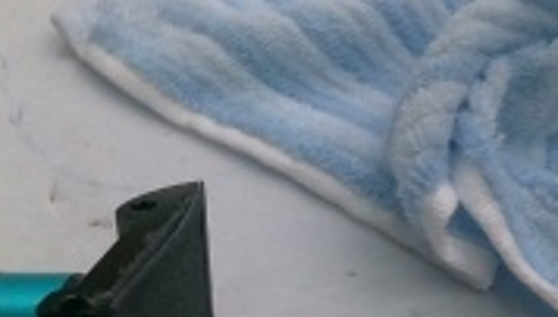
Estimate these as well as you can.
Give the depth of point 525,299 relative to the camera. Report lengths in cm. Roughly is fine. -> 15 centimeters
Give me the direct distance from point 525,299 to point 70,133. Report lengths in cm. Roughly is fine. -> 12 centimeters
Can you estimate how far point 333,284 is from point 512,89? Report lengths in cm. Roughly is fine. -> 6 centimeters
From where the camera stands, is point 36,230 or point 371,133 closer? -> Point 36,230
